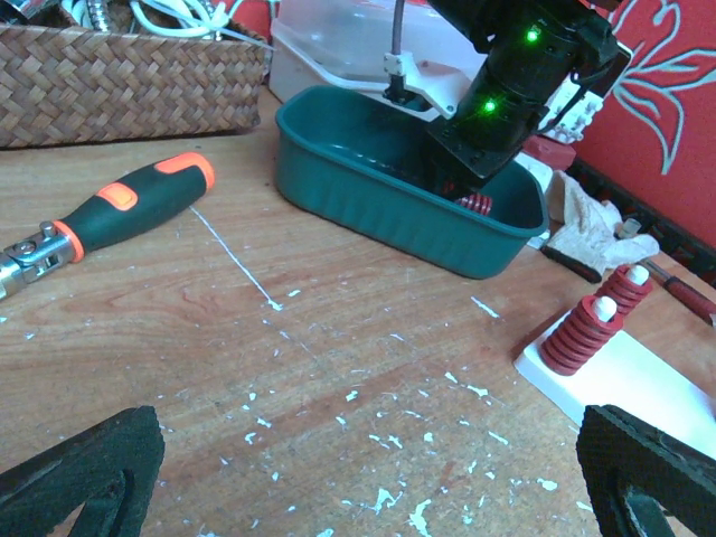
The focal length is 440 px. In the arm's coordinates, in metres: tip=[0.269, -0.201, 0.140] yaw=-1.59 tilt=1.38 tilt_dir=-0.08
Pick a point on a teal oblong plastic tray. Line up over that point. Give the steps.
Teal oblong plastic tray: pixel (349, 162)
Where the gripper would land: below the picture
Error right in the picture ≈ -0.002 m
Error up in the picture ≈ 0.254 m
Picture right, in the arm's axes = (cos(yaw), sin(yaw)) = (cos(-1.59), sin(-1.59)) = (-0.019, -1.000)
Picture up, in the arm's axes = (-sin(yaw), cos(yaw)) = (1.000, -0.019)
Move = error right · picture right + error up · picture up = -0.002 · (-0.019, -1.000) + 0.254 · (1.000, -0.019) = (0.254, -0.003) m
New position = tip + move = (0.269, -0.201) + (0.254, -0.003) = (0.523, -0.204) m
Distance to move = √(0.254² + (-0.003)²) = 0.254 m
Lined up before the move (within 0.02 m)? 0.254 ≥ 0.02, so no
